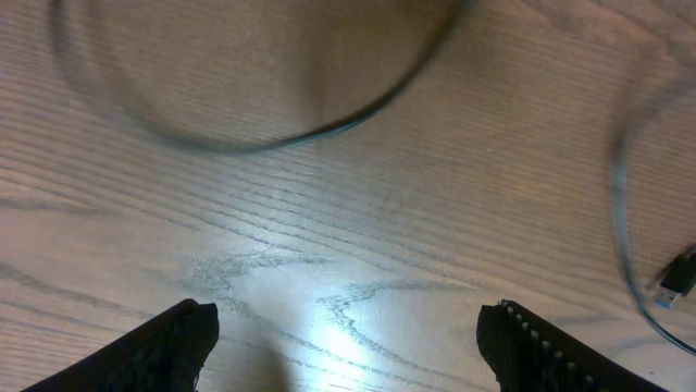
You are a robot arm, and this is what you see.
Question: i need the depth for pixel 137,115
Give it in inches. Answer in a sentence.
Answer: The depth of pixel 137,115 is 8.7 inches.

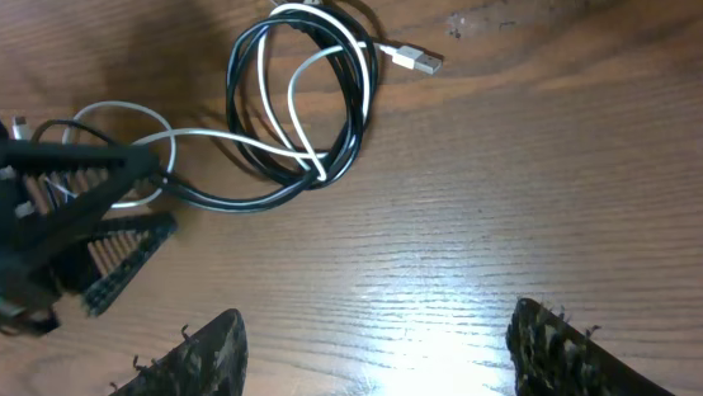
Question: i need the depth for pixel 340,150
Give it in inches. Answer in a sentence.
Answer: The depth of pixel 340,150 is 10.6 inches.

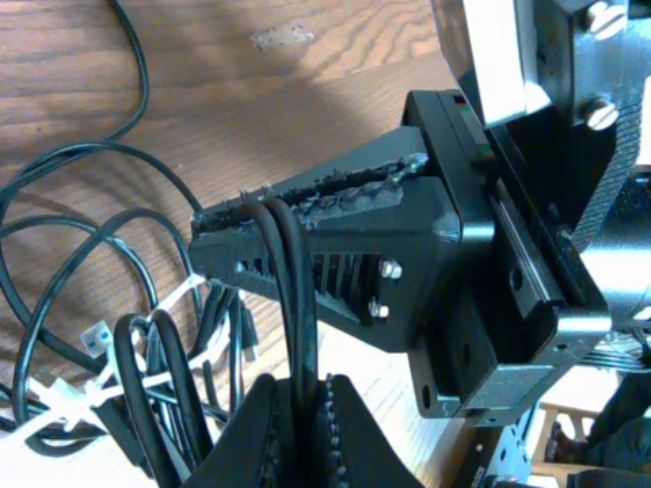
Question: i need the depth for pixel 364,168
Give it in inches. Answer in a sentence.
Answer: The depth of pixel 364,168 is 5.4 inches.

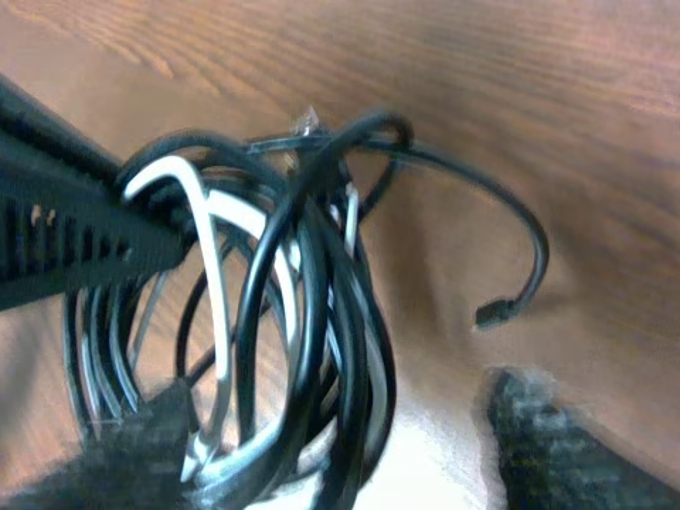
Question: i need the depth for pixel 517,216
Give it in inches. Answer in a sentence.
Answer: The depth of pixel 517,216 is 10.0 inches.

